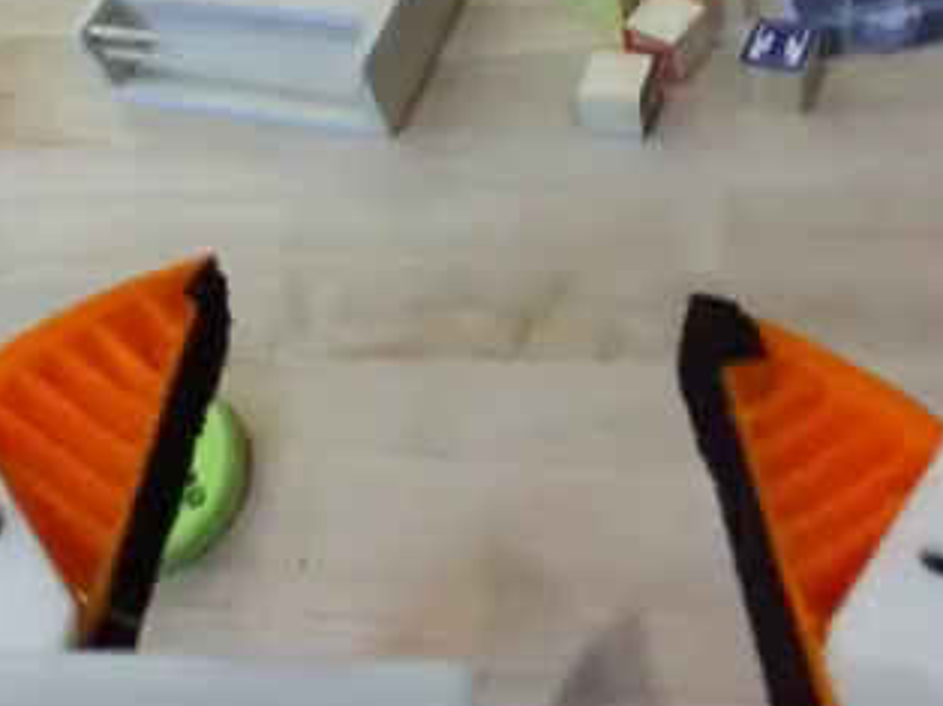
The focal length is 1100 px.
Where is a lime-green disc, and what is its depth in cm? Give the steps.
Location: (220, 464)
Opposite edges: (192, 562), (236, 418)
Size in the image = sqrt((236 - 192)^2 + (562 - 418)^2) = 151 px
Actual size: about 6.1 cm
Depth = focal length * actual size / size in the image = 1100 * 6.1 / 151 = 44.4 cm
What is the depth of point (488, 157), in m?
0.55
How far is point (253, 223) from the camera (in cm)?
56.0
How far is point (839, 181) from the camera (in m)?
0.49
